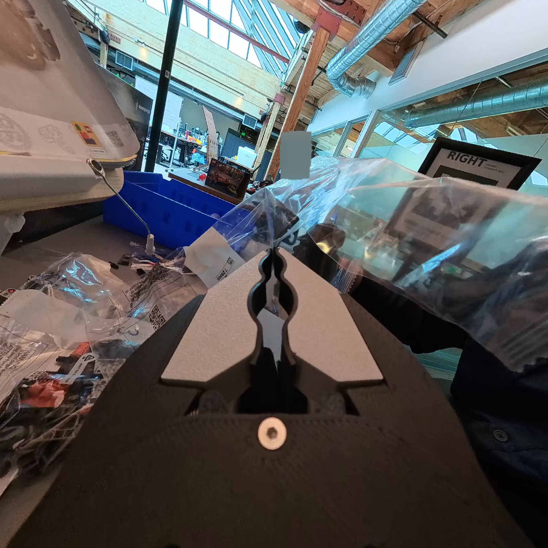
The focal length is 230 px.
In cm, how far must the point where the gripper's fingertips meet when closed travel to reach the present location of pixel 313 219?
3.3

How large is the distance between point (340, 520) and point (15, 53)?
0.26 metres

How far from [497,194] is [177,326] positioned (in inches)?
6.50

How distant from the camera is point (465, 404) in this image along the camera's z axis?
1.251 feet

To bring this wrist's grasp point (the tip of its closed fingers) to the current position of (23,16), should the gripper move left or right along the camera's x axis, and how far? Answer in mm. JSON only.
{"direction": "left", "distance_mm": 163}

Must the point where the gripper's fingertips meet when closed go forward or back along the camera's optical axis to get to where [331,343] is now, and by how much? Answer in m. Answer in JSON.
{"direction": "back", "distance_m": 0.078}

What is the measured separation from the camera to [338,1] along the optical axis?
2.98 metres

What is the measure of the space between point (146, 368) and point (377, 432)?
6.2 cm

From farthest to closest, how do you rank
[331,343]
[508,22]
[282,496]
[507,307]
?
[508,22], [507,307], [331,343], [282,496]

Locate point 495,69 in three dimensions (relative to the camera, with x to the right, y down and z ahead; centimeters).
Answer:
(191.4, -176.3, 198.5)

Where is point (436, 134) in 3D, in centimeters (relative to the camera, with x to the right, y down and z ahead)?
(241.3, -207.3, 341.8)

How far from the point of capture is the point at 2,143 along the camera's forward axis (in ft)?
0.37

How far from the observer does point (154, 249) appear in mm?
449

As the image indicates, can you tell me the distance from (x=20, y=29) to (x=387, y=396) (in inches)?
10.98

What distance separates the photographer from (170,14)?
1.11 metres

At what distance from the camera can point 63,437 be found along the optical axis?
6.20 inches

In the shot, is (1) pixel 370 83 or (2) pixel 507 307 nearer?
(2) pixel 507 307

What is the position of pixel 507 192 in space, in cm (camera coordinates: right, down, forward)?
(12.1, -4.2, 11.9)

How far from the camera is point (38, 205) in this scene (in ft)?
0.45

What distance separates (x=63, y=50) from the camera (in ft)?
0.55

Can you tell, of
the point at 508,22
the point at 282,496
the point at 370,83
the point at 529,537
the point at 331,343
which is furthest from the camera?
the point at 370,83

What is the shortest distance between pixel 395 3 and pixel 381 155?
1.77m

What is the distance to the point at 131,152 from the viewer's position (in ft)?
0.65

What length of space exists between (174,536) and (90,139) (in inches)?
8.98

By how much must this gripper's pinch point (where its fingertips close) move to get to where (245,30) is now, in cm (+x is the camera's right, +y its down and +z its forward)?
(-58.5, -504.5, 463.5)

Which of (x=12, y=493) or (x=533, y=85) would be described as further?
(x=533, y=85)
